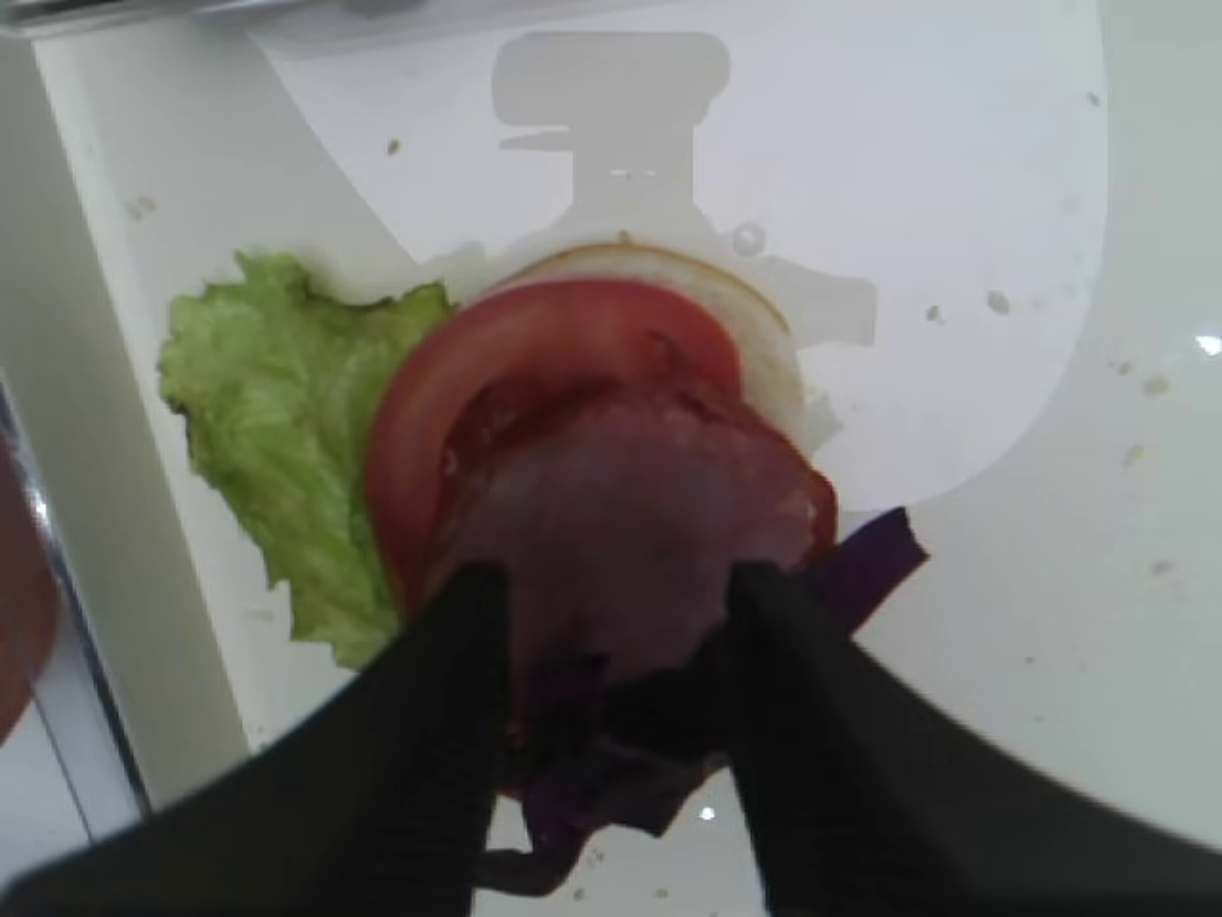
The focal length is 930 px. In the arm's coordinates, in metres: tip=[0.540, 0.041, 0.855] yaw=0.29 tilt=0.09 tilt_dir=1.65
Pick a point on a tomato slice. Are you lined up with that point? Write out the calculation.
Tomato slice: at (459, 383)
Spot straight below the gripper: (616, 566)
Offset right in the picture ≈ -0.024 m
Offset up in the picture ≈ 0.026 m
Picture right, in the arm's axes = (cos(yaw), sin(yaw)) = (cos(0.29), sin(0.29)) = (0.958, 0.286)
Picture up, in the arm's axes = (-sin(yaw), cos(yaw)) = (-0.286, 0.958)
Move = offset right × picture right + offset up × picture up = -0.024 × (0.958, 0.286) + 0.026 × (-0.286, 0.958) = (-0.030, 0.018) m
New position = tip + move = (0.540, 0.041) + (-0.030, 0.018) = (0.510, 0.059) m
Length of the move = √((-0.030)² + 0.018²) = 0.035 m
Lined up (within 0.02 m)? 0.035 ≥ 0.02, so no
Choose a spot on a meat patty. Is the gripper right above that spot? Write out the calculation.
Meat patty: at (652, 505)
Spot straight below the gripper: (616, 566)
Offset right in the picture ≈ 0.005 m
Offset up in the picture ≈ 0.009 m
Picture right, in the arm's axes = (cos(yaw), sin(yaw)) = (cos(0.29), sin(0.29)) = (0.958, 0.286)
Picture up, in the arm's axes = (-sin(yaw), cos(yaw)) = (-0.286, 0.958)
Move = offset right × picture right + offset up × picture up = 0.005 × (0.958, 0.286) + 0.009 × (-0.286, 0.958) = (0.002, 0.010) m
New position = tip + move = (0.540, 0.041) + (0.002, 0.010) = (0.542, 0.051) m
Length of the move = √(0.002² + 0.010²) = 0.010 m
Lined up (within 0.02 m)? 0.010 < 0.02, so yes
